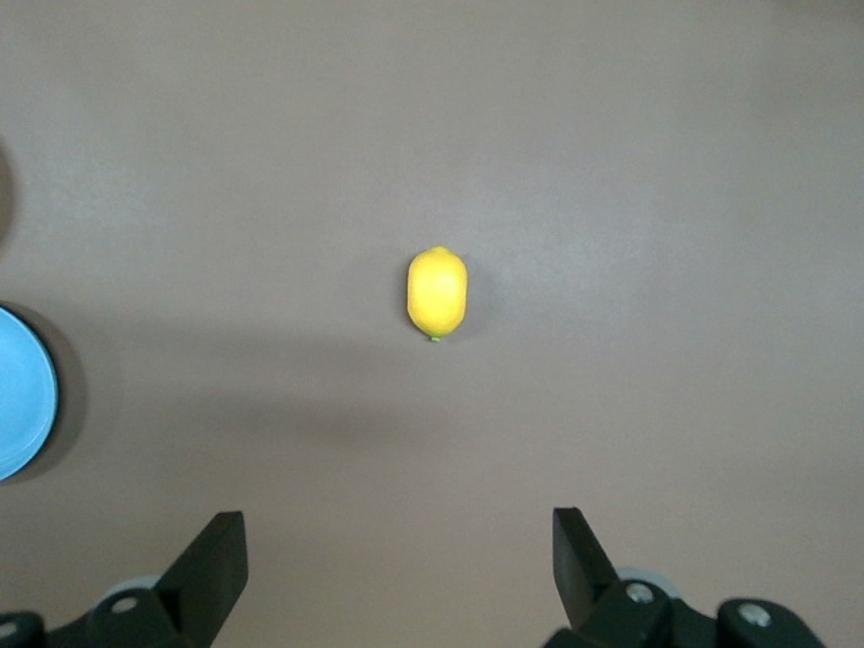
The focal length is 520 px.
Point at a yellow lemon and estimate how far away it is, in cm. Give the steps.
Location: (436, 270)
Edge pixels: (437, 246), (437, 340)
Size in the image = 340 - 246 = 94 px
Real size ≈ 9.0 cm
Distance from the camera = focal length × real size / size in the image = 520 × 9.0 / 94 = 49.8 cm
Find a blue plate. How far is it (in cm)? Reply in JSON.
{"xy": [29, 378], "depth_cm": 53.8}
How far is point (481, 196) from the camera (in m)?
0.530
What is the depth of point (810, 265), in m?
0.534
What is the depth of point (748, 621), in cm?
9.4
